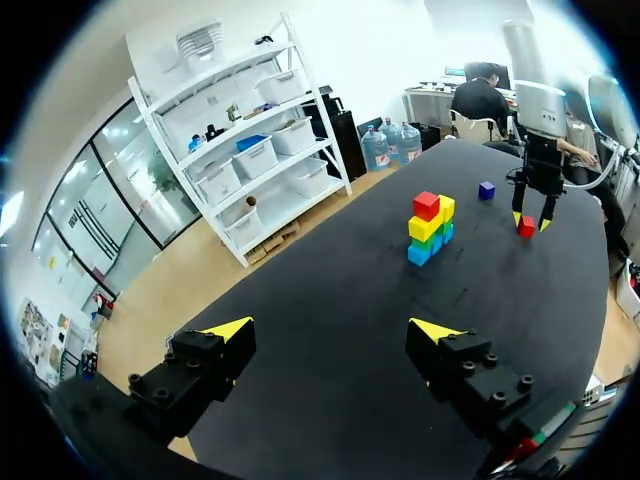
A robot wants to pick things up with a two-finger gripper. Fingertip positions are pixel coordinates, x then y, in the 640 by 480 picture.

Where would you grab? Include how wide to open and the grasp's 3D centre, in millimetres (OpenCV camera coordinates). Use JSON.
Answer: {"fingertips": [[407, 213], [458, 206]], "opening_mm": 87, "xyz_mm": [164, -54, 301]}

